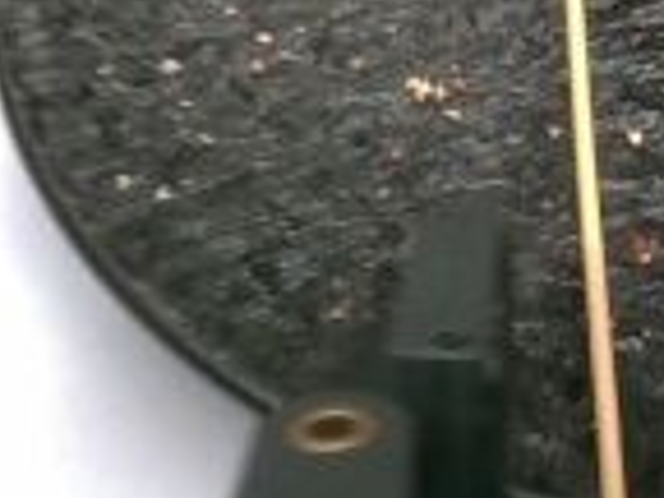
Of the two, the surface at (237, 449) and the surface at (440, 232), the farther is the surface at (237, 449).
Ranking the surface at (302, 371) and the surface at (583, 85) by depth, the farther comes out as the surface at (583, 85).
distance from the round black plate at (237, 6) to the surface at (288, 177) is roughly 3 centimetres
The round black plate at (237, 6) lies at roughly 16 centimetres from the camera.
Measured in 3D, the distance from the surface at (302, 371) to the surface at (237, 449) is 3 centimetres.
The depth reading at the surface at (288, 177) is 14 centimetres.
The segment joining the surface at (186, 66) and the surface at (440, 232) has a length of 7 centimetres.
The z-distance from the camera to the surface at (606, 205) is 14 centimetres.
